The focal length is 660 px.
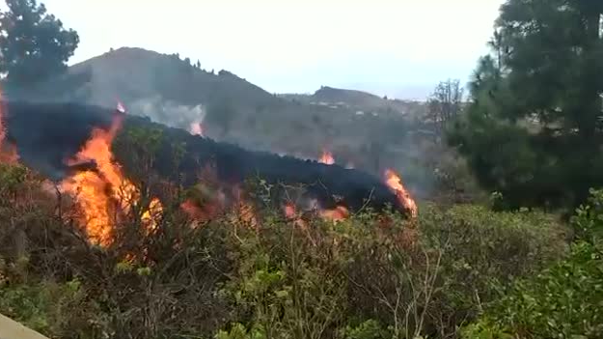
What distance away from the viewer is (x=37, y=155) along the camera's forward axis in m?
11.8

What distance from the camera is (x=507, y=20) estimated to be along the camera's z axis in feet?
39.0

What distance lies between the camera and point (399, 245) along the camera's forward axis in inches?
209

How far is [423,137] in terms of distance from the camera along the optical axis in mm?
20515

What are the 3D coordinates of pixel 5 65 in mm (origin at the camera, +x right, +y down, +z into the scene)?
(-8555, -3009, 18966)

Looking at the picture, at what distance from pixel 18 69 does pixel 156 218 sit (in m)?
14.3

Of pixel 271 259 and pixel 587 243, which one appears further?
pixel 271 259

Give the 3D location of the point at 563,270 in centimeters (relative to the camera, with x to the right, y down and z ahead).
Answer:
(112, 43, 281)

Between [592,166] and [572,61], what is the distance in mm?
1735

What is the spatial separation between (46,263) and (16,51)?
1462cm

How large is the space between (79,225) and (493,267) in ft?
13.5

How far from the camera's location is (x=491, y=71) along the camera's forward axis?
40.6 ft

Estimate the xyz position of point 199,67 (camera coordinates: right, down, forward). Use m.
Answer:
(-3.90, -3.90, 25.03)

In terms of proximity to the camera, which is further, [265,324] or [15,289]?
[15,289]

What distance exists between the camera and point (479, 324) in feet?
11.8

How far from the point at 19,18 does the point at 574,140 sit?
15883 millimetres

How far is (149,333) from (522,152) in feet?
25.7

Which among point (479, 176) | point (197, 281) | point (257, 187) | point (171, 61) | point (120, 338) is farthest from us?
point (171, 61)

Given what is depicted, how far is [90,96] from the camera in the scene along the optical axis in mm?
21229

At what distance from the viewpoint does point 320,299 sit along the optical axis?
4353mm

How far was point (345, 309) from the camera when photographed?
5146 millimetres

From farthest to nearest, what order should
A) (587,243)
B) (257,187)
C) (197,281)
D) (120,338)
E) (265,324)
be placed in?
(257,187), (197,281), (120,338), (265,324), (587,243)

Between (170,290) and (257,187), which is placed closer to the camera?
(170,290)
